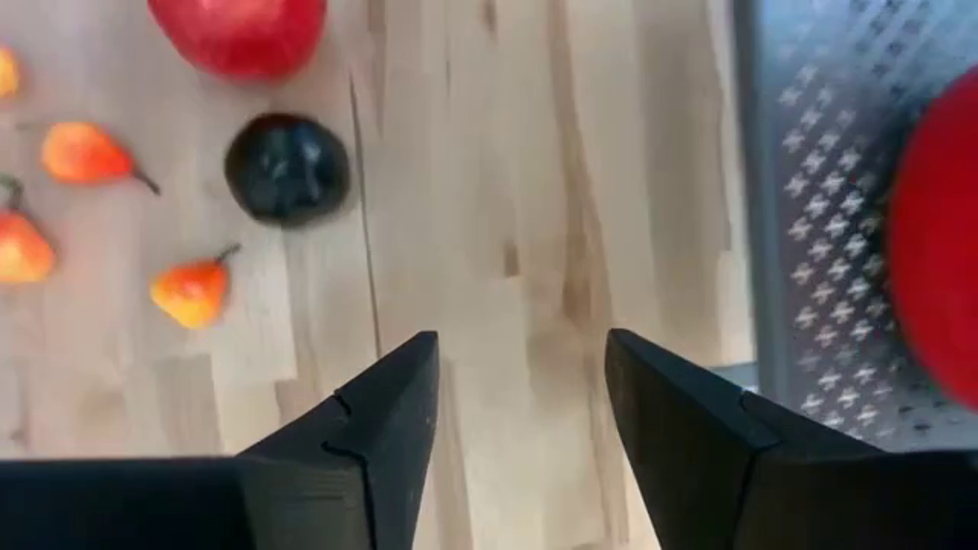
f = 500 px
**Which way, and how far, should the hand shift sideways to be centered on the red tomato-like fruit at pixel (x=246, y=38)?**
11.2 cm to the left

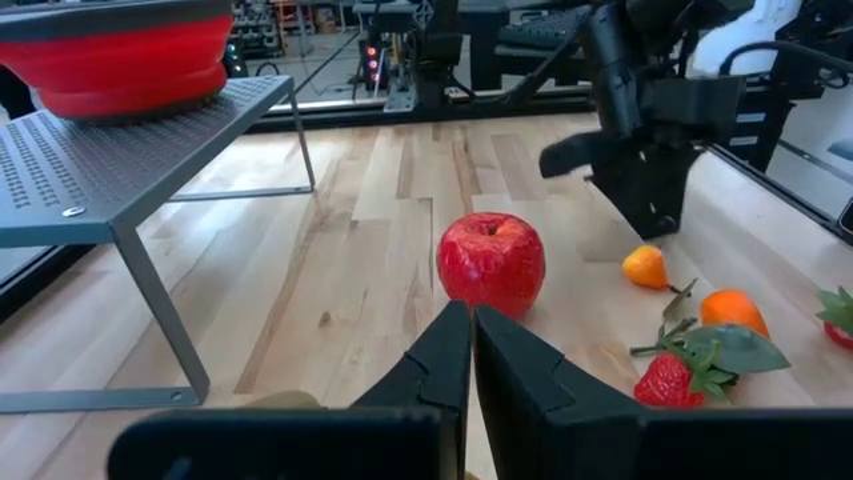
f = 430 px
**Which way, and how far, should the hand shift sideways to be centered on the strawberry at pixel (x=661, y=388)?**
12.2 cm to the right

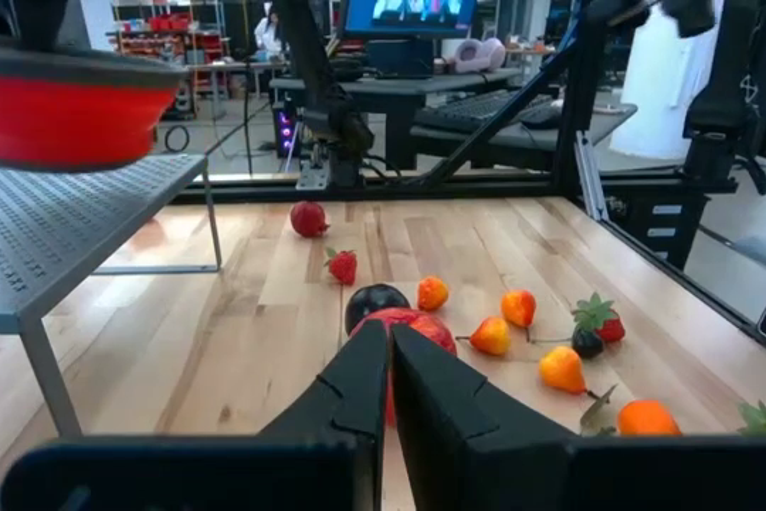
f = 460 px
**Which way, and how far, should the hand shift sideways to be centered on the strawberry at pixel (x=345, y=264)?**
1.1 cm to the left

